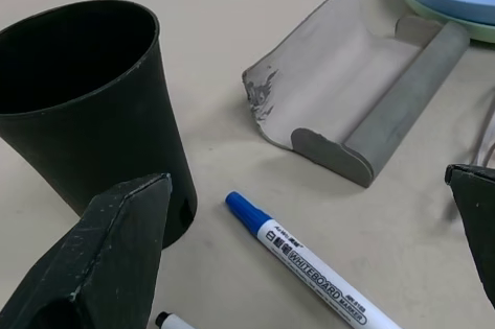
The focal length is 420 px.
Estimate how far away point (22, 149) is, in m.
0.152
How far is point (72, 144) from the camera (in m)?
0.151
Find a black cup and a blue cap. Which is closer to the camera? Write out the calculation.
Black cup: at (71, 119), depth ≈ 14.2 cm
Blue cap: at (252, 216), depth ≈ 21.3 cm
Compare the depths: 14.2 < 21.3
Closer to the camera: black cup
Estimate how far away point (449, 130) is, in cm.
24.8
